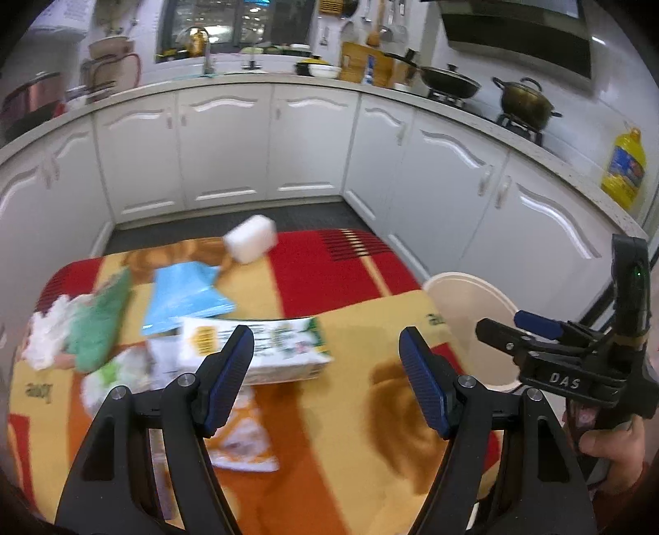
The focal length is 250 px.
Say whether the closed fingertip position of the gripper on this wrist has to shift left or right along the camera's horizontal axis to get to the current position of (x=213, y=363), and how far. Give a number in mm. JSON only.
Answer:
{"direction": "left", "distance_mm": 41}

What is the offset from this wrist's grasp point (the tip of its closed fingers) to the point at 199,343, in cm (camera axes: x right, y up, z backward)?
(-9.3, -2.0, -3.4)

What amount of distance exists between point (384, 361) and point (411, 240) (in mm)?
872

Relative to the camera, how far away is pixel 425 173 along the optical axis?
86.7 centimetres

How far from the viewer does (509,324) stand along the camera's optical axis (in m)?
0.426

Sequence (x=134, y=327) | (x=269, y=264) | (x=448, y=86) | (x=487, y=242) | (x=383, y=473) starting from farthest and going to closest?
(x=448, y=86) > (x=487, y=242) > (x=269, y=264) > (x=134, y=327) > (x=383, y=473)

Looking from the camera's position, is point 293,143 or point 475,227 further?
point 293,143

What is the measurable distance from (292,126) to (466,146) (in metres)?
0.842

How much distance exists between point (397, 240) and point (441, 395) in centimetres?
109.5

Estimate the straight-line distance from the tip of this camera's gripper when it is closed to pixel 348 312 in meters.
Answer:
0.150

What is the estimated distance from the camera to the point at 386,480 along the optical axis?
148 mm

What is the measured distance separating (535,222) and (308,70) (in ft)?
4.383

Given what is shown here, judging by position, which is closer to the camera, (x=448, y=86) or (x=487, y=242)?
(x=487, y=242)

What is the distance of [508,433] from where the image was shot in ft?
0.180

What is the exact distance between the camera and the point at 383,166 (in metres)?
1.098

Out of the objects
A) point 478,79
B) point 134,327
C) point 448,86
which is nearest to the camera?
point 134,327

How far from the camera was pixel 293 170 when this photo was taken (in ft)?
4.293

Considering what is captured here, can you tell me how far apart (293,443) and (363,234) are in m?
0.322

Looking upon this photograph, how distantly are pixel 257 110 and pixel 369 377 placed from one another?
121.6cm

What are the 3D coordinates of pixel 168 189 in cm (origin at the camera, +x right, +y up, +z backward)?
(-81.4, 41.0, -108.5)

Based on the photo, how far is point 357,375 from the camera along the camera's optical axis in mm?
223

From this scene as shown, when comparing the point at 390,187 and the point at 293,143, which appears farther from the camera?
the point at 293,143

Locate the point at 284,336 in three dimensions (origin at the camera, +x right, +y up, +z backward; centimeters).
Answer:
(-3.3, -5.4, -19.7)

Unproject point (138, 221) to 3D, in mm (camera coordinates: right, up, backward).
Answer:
(-1035, 264, -1101)

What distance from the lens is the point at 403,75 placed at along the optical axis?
1174mm

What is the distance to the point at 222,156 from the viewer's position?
43.16 inches

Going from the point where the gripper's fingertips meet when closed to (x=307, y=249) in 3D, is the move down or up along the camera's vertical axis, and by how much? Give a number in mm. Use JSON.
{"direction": "up", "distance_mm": 62}
